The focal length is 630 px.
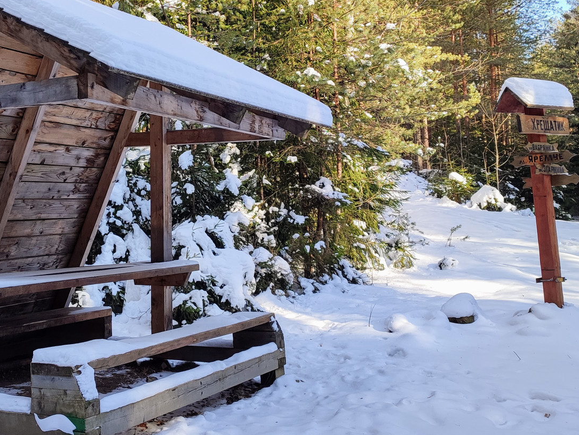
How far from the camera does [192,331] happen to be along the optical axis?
15.1 ft

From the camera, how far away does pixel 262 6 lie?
32.6 feet

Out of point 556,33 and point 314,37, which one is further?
point 556,33

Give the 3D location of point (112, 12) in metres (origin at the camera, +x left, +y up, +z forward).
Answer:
(1.37, 1.59, 4.67)

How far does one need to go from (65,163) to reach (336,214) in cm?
566

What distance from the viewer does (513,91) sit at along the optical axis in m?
7.41

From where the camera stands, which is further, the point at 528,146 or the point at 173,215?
the point at 173,215

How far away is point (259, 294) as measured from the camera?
962 cm

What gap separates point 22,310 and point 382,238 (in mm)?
7519

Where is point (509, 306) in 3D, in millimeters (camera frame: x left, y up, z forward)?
(-2565, -1028, 8036)

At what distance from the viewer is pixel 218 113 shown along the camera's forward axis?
4.48 m

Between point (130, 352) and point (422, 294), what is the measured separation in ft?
22.8

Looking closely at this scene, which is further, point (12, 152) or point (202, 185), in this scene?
point (202, 185)

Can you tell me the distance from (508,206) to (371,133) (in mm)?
11033

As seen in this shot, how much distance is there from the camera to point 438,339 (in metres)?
6.62

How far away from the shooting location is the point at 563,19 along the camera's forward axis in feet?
93.7

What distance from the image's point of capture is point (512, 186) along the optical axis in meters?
22.9

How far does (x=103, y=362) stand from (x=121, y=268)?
5.16 ft

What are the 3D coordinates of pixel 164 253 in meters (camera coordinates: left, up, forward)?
(1.12, -0.32, 5.59)

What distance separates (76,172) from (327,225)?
581cm

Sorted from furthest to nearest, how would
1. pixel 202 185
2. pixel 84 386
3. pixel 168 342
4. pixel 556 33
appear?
pixel 556 33, pixel 202 185, pixel 168 342, pixel 84 386

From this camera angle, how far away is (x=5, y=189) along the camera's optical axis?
4.75 meters

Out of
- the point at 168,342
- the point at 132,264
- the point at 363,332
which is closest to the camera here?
the point at 168,342
